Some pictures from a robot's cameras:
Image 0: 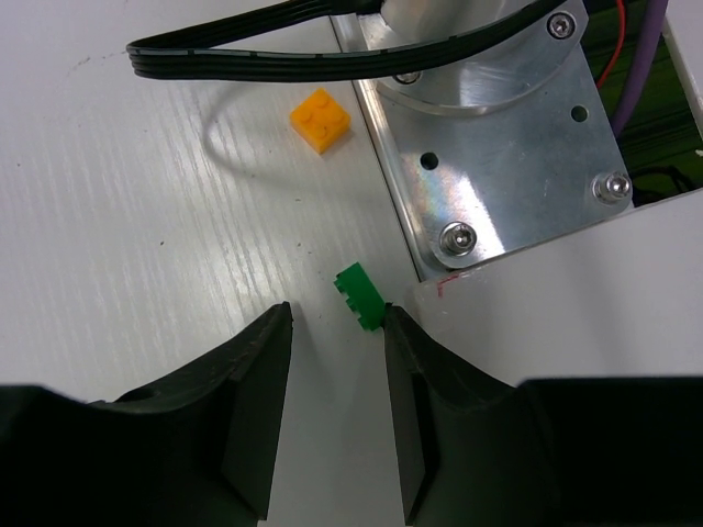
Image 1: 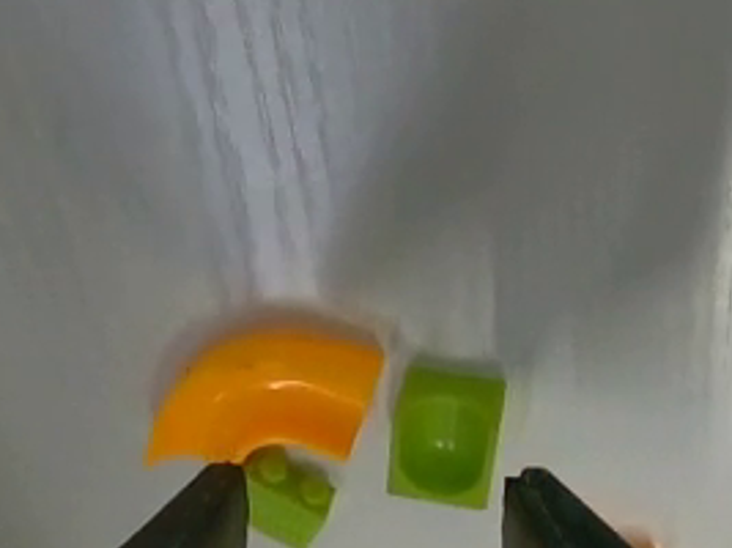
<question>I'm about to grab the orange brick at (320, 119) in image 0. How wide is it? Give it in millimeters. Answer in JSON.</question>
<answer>{"result_mm": 18}</answer>
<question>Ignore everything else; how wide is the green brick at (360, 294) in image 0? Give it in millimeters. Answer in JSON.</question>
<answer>{"result_mm": 12}</answer>
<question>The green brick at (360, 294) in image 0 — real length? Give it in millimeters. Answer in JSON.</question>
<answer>{"result_mm": 25}</answer>
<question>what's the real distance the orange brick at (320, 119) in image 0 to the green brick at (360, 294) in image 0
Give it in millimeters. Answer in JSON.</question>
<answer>{"result_mm": 65}</answer>
